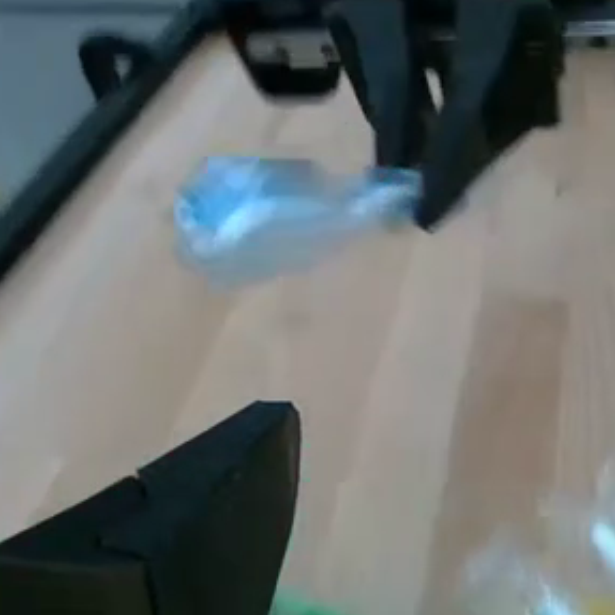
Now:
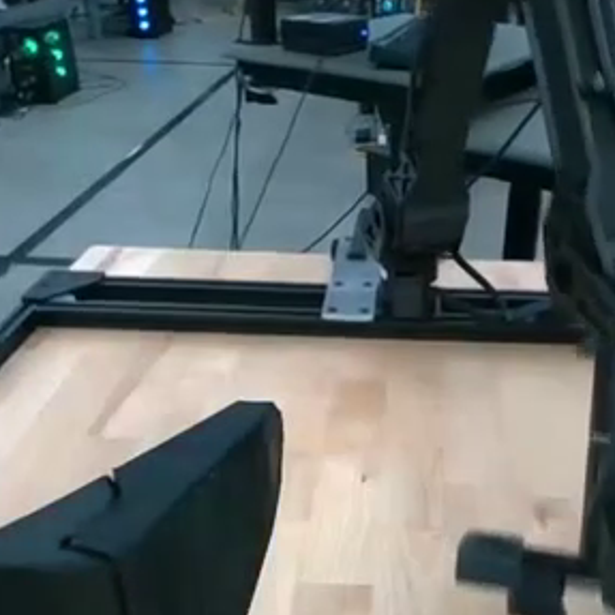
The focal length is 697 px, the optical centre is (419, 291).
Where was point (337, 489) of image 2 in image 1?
[527, 204]
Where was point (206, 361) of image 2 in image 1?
hidden
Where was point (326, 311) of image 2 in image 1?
hidden
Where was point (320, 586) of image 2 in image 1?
[513, 299]
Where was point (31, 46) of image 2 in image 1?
out of view
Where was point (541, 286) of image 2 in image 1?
out of view
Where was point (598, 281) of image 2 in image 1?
moved
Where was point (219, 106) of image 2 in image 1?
out of view
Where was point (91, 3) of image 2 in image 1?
out of view
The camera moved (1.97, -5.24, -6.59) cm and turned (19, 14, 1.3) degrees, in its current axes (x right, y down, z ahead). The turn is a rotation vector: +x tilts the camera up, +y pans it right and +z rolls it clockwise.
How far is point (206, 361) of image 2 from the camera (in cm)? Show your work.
Same point in image 1: hidden, so can't triangulate
Depth ≈ 63.0 cm
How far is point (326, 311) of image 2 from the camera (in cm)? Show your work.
Same point in image 1: hidden, so can't triangulate
Depth ≈ 67.7 cm
